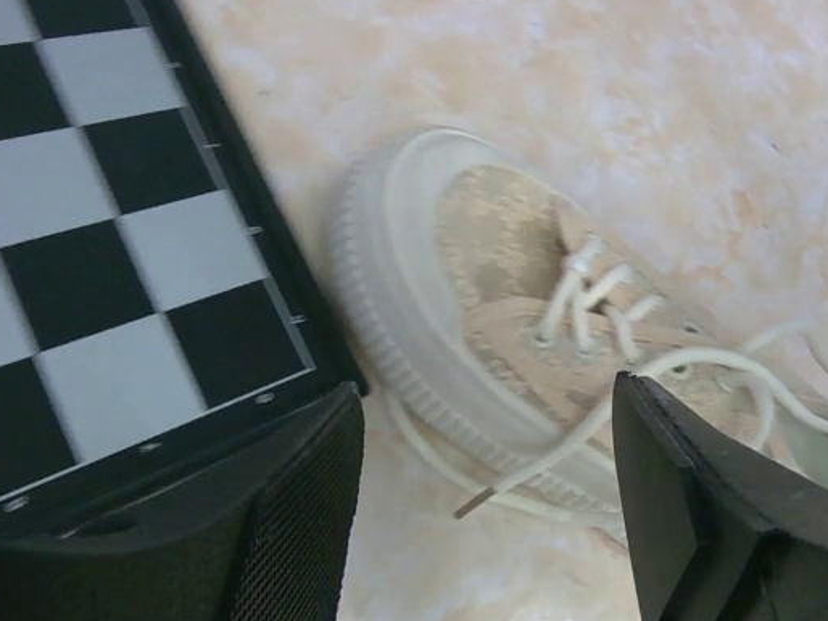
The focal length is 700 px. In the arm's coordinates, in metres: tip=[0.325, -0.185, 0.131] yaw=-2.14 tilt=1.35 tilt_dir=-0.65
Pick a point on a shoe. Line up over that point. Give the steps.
Shoe: pixel (506, 304)
Spot straight below the gripper: (380, 496)
Gap right in the image: about 0.027 m
Gap up in the image: about 0.056 m
Image right, in the arm's axes = (cos(yaw), sin(yaw)) = (cos(-2.14), sin(-2.14)) = (-0.539, -0.842)
Image up, in the arm's axes = (-sin(yaw), cos(yaw)) = (0.842, -0.539)
Move = gap right * image right + gap up * image up = 0.027 * (-0.539, -0.842) + 0.056 * (0.842, -0.539) = (0.033, -0.053) m
New position = tip + move = (0.325, -0.185) + (0.033, -0.053) = (0.358, -0.238) m
Length of the move = sqrt(0.033^2 + (-0.053)^2) = 0.062 m
Lined up to begin with (within 0.02 m)? 0.062 >= 0.02, so no
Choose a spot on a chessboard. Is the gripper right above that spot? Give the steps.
Chessboard: pixel (70, 329)
Spot straight below the gripper: (380, 496)
Gap right in the image: about -0.104 m
Gap up in the image: about 0.036 m
Image right, in the arm's axes = (cos(yaw), sin(yaw)) = (cos(-2.14), sin(-2.14)) = (-0.539, -0.842)
Image up, in the arm's axes = (-sin(yaw), cos(yaw)) = (0.842, -0.539)
Move = gap right * image right + gap up * image up = -0.104 * (-0.539, -0.842) + 0.036 * (0.842, -0.539) = (0.086, 0.068) m
New position = tip + move = (0.325, -0.185) + (0.086, 0.068) = (0.411, -0.117) m
Length of the move = sqrt(0.086^2 + 0.068^2) = 0.110 m
Lined up (within 0.02 m)? 0.110 >= 0.02, so no
